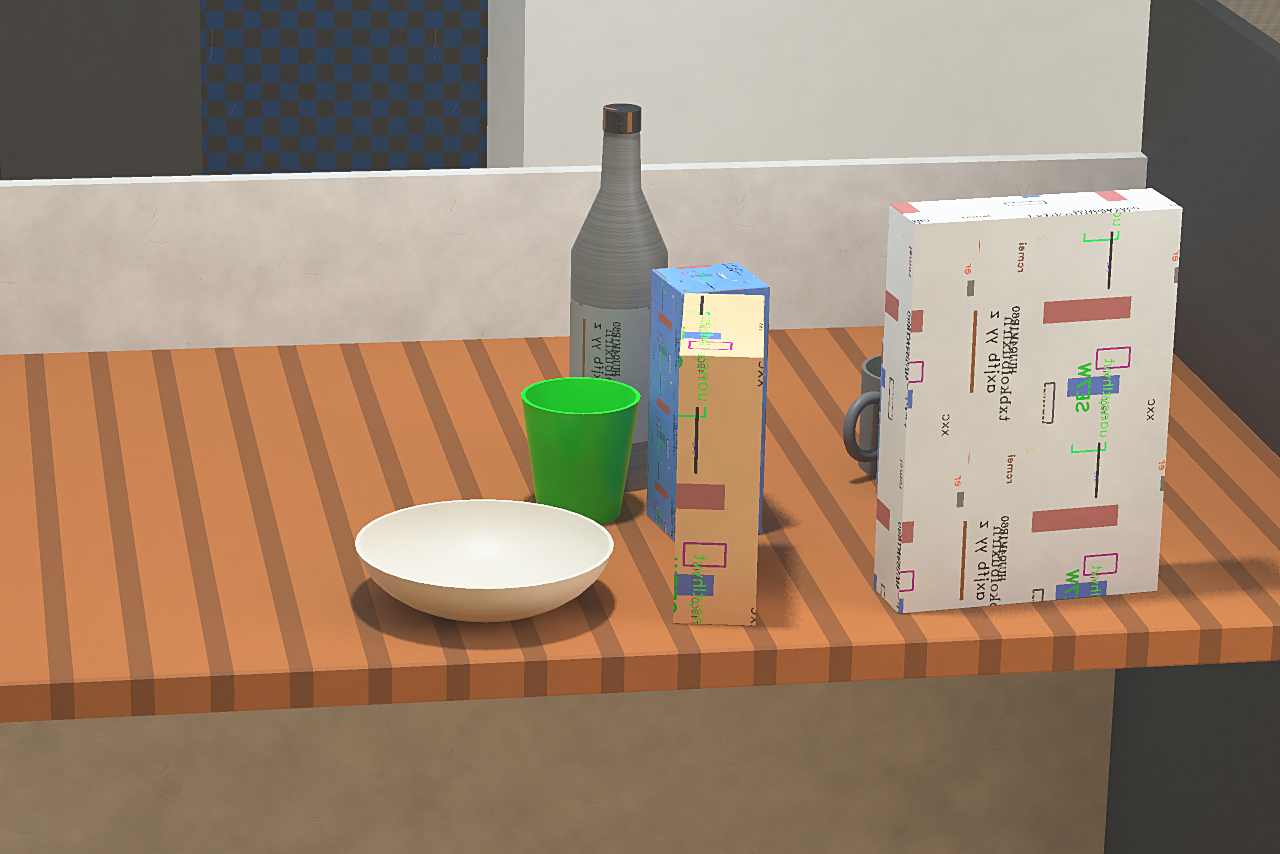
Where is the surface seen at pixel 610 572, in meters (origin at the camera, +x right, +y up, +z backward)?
(-0.022, -0.108, -2.869)

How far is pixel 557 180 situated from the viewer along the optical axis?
3384 mm

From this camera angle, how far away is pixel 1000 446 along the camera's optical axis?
277.9 cm

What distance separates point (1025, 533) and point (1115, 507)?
0.07 meters

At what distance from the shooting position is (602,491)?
2955mm

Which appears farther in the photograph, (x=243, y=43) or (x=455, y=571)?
(x=243, y=43)

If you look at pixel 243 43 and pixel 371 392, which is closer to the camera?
pixel 371 392

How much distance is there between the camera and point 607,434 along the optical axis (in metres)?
2.93

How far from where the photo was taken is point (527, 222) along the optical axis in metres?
3.39

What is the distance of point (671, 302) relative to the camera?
289.1 cm

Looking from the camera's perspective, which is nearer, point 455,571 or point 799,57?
point 455,571

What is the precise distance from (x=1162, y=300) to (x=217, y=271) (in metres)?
0.94

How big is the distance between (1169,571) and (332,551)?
62.8 centimetres

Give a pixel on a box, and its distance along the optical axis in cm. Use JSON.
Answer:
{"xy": [718, 459], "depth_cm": 273.1}

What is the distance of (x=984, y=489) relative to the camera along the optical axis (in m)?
2.79

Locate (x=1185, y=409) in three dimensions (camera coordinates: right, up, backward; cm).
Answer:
(46.1, 1.5, -326.7)

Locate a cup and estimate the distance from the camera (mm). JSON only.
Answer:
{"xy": [580, 443], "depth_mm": 2931}

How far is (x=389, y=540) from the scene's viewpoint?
9.311 ft

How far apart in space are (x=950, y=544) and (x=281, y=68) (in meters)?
3.56
